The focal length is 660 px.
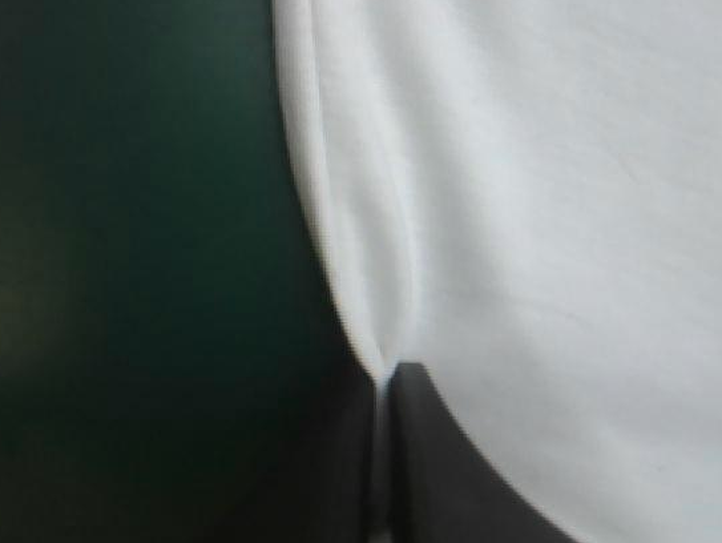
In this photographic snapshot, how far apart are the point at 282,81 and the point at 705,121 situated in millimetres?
79

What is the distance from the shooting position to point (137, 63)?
105 mm

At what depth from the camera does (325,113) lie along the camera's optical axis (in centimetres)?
11.0

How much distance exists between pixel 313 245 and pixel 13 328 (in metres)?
0.050

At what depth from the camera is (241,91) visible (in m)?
0.108

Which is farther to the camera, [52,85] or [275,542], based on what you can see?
[52,85]

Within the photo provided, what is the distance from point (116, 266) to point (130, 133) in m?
0.022

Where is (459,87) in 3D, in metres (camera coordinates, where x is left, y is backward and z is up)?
(-0.017, -0.112, 0.032)

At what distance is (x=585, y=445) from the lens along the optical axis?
0.424ft

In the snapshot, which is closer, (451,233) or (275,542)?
(275,542)

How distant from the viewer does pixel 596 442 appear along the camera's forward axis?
129 millimetres

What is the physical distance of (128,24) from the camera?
0.340 ft

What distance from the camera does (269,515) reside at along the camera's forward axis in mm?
73

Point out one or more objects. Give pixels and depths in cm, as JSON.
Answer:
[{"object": "T-shirt", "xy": [597, 217], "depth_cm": 12.2}]

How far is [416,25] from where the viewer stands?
0.109 meters

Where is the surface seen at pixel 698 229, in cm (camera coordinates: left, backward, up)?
(-6.5, -12.6, 0.8)

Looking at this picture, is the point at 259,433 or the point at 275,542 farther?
the point at 259,433

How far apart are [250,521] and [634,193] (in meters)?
0.091
